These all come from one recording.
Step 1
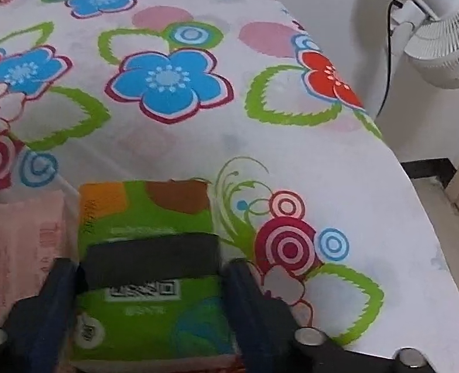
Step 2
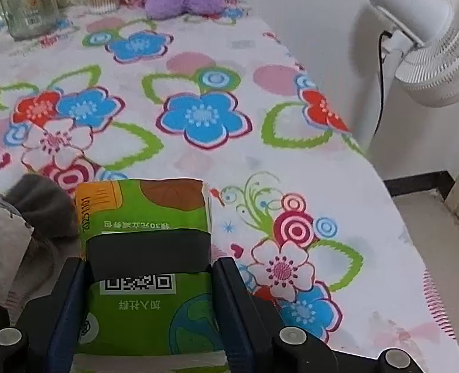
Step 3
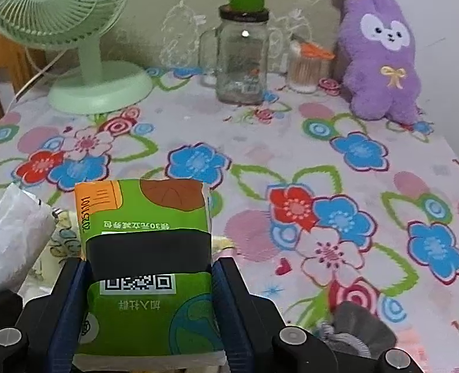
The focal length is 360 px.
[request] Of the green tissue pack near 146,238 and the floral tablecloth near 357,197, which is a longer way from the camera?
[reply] the floral tablecloth
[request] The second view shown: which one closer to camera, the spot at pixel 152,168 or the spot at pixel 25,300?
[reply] the spot at pixel 25,300
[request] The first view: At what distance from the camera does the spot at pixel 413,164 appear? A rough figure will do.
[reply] about 1126 mm
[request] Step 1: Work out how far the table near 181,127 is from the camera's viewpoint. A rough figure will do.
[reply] about 195 mm
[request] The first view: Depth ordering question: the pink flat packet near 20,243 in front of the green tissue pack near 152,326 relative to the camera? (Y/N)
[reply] N
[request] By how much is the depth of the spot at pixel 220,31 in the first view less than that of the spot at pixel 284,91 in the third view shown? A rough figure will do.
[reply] 307 mm
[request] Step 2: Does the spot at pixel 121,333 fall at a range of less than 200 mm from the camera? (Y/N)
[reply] Y
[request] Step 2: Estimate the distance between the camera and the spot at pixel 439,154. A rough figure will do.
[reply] about 1127 mm
